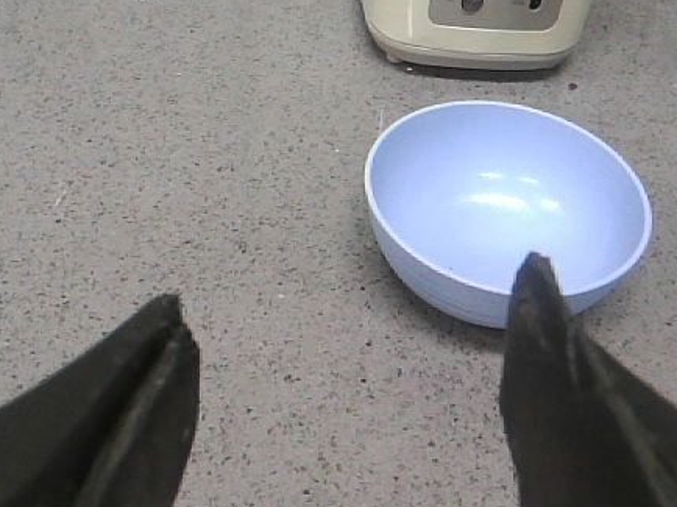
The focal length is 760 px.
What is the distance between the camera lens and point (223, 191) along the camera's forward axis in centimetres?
42.6

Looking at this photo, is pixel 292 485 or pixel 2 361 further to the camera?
pixel 2 361

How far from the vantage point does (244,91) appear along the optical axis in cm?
49.0

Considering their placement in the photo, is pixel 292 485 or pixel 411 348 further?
pixel 411 348

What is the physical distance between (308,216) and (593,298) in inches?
6.24

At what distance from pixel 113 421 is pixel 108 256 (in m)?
0.31

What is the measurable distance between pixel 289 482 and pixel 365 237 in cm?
14.0

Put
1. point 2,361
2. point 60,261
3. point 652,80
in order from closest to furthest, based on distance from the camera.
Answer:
point 2,361, point 60,261, point 652,80

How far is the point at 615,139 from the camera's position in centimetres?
47.8

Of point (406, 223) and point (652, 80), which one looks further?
point (652, 80)

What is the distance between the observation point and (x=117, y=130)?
0.46 m

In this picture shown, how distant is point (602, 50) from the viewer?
550 mm

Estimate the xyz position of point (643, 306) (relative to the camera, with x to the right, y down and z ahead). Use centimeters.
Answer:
(15.3, 2.7, 38.5)

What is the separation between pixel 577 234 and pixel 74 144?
28.6 centimetres

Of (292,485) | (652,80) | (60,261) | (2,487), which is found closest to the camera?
(2,487)

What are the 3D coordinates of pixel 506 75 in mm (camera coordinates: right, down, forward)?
(117, -123, 521)

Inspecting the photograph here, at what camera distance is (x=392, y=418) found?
0.33 meters

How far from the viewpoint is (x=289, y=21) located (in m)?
0.55

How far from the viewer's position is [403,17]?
48.1cm

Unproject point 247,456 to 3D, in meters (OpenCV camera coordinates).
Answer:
(-0.036, 0.081, 0.320)

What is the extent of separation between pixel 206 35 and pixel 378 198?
9.35 inches

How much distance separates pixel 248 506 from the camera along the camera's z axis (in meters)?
0.31

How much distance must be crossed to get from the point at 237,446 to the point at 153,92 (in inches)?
9.97
